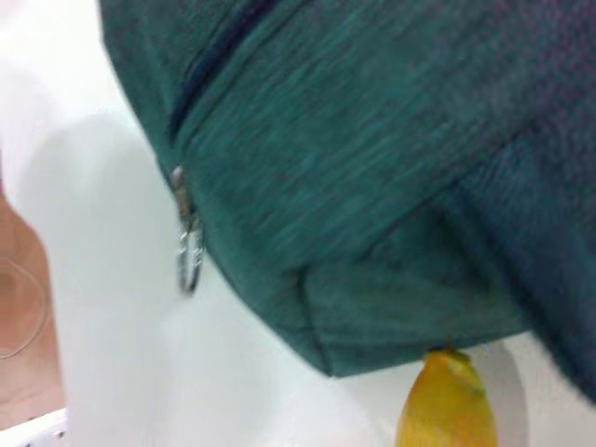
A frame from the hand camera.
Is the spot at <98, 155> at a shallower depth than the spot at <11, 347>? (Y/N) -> Y
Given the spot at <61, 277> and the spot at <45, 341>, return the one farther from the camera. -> the spot at <45, 341>
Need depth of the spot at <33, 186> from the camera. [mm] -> 346 mm
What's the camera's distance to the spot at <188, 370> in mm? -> 286 mm
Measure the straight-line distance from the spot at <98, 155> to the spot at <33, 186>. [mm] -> 44 mm
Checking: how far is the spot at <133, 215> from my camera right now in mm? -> 323 mm
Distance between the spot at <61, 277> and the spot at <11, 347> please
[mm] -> 1275 mm
